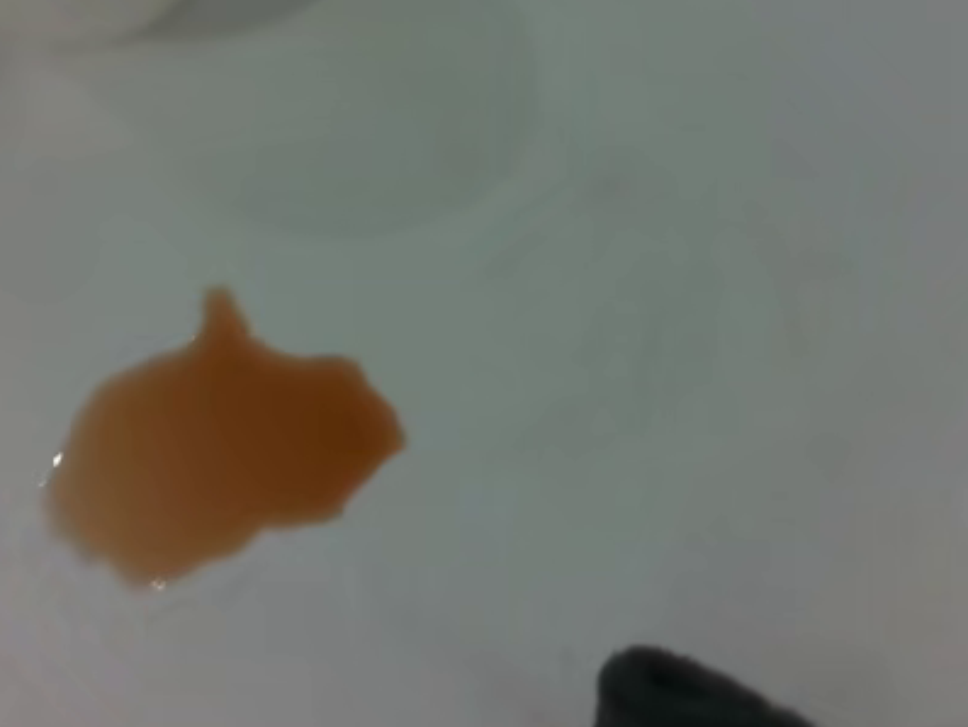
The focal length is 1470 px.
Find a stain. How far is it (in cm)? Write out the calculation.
Position in the image: (224, 441)
Edges: (98, 558), (324, 359)
Size in pixels = sqrt((324 - 98)^2 + (558 - 359)^2) = 301 px
Real size ≈ 5.3 cm
Distance = focal length * real size / size in pixels = 1470 * 5.3 / 301 = 25.9 cm
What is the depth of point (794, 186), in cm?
28.8
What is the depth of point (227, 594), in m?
0.26
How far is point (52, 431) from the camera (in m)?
0.27
